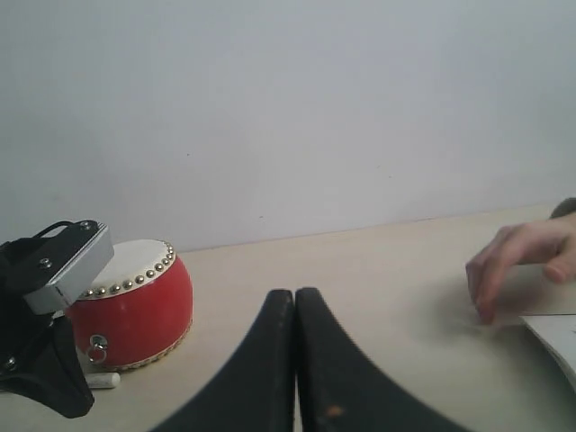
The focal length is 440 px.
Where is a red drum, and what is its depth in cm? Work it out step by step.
Location: (132, 317)
Edges: (95, 364), (176, 255)
Size in the image = √((176 - 95)² + (364 - 255)²) = 136 px
Actual size ≈ 13.8 cm
Depth = focal length · actual size / size in the image = 440 · 13.8 / 136 = 44.6 cm
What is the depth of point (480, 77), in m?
0.601
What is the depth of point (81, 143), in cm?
65.7
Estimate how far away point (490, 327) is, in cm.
45.2
